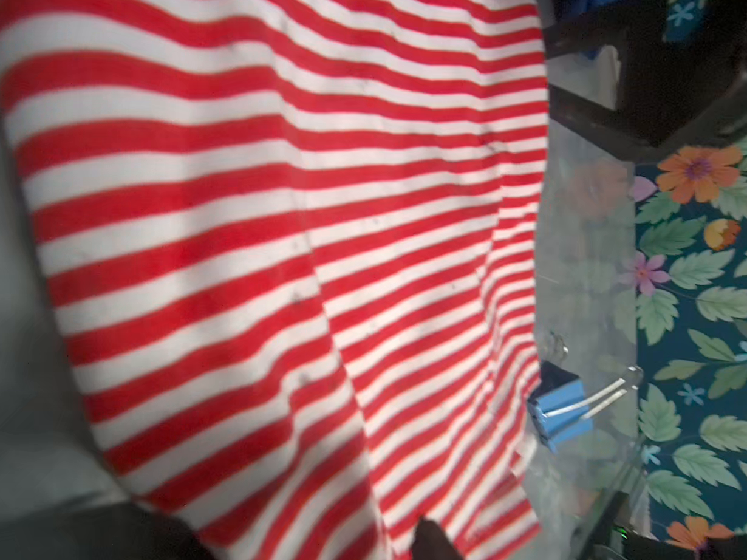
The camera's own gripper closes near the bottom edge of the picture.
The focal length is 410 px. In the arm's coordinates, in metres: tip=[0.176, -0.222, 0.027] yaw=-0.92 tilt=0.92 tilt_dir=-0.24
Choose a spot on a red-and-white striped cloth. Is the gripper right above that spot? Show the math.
Red-and-white striped cloth: at (274, 115)
Going straight down, the gripper lands at: (318, 548)
Error right in the picture ≈ -0.016 m
Error up in the picture ≈ 0.089 m
Picture right, in the arm's axes = (cos(yaw), sin(yaw)) = (cos(-0.92), sin(-0.92)) = (0.606, -0.796)
Picture up, in the arm's axes = (-sin(yaw), cos(yaw)) = (0.796, 0.606)
Move = error right · picture right + error up · picture up = -0.016 · (0.606, -0.796) + 0.089 · (0.796, 0.606) = (0.061, 0.067) m
Goal = tip + move = (0.176, -0.222) + (0.061, 0.067) = (0.237, -0.155) m
Length of the move = √(0.061² + 0.067²) = 0.091 m
Lined up (within 0.02 m)? 0.091 ≥ 0.02, so no
